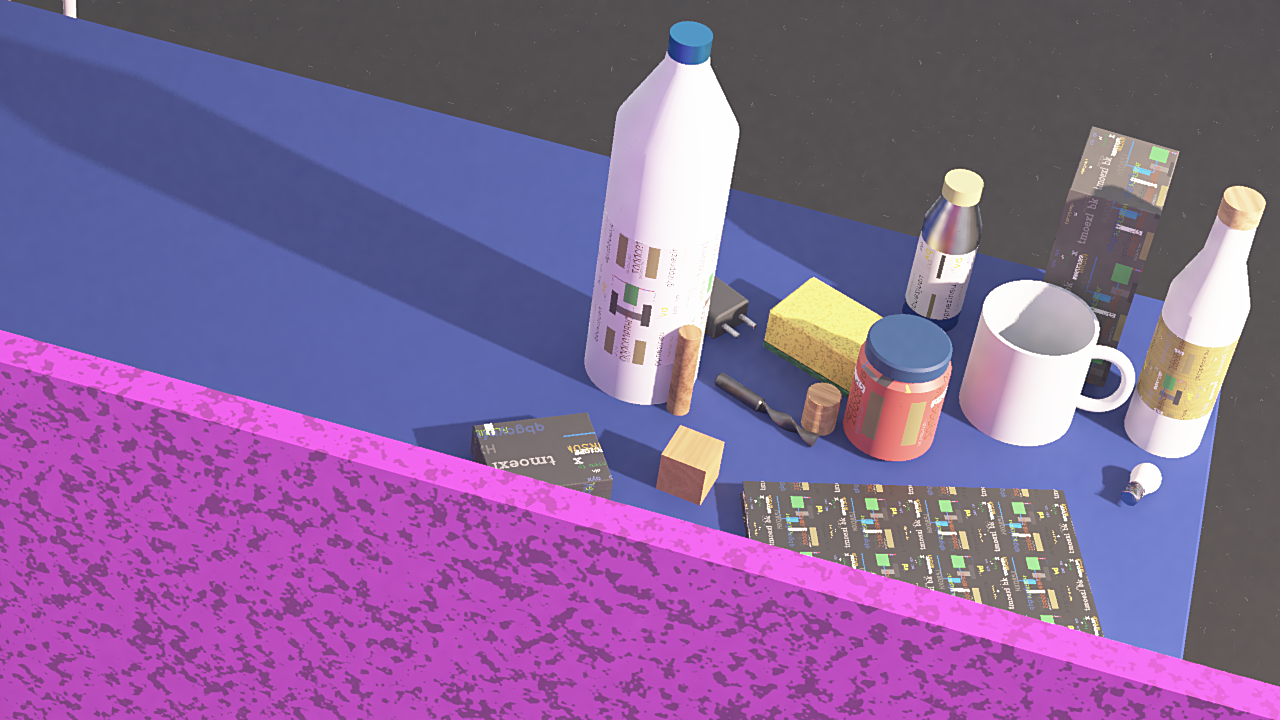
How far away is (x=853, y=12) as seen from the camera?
351.8 cm

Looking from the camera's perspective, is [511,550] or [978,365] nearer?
[511,550]

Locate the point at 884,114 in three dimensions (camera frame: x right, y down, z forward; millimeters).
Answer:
(336, -337, 3340)

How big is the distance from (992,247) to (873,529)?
1.445 m

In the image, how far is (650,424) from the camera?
1.834 m

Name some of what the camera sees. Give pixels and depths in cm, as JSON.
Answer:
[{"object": "cylinder", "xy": [821, 408], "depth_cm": 182.6}]

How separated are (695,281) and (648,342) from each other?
63mm

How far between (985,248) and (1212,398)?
1317mm

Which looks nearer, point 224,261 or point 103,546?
point 103,546

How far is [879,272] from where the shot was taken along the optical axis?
78.67 inches

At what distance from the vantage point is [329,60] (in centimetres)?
328.8

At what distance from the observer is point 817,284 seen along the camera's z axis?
1.916 meters

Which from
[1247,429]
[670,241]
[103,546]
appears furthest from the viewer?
[1247,429]

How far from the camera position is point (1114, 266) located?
1.847 metres

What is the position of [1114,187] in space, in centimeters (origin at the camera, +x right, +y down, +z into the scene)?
(35.6, -12.9, 182.4)

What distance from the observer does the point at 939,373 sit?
1.780m

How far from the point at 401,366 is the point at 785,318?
11.74 inches

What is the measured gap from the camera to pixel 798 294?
6.247ft
